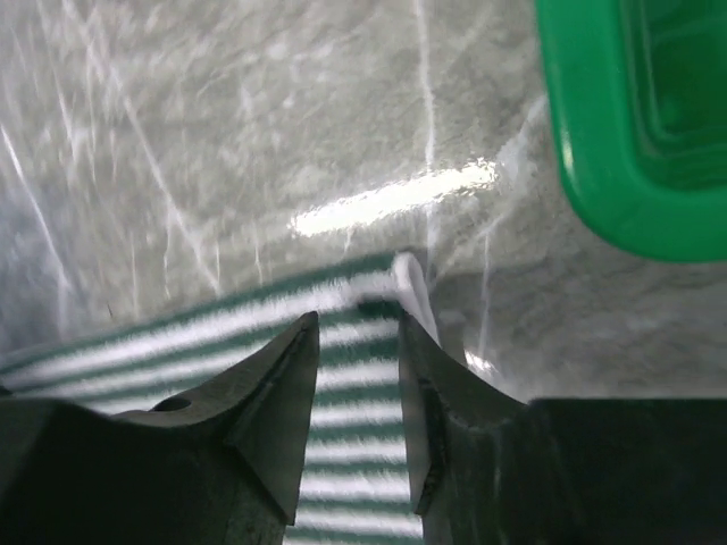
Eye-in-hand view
The straight-line distance between the gripper tips and the striped towel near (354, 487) is 8.9 centimeters.
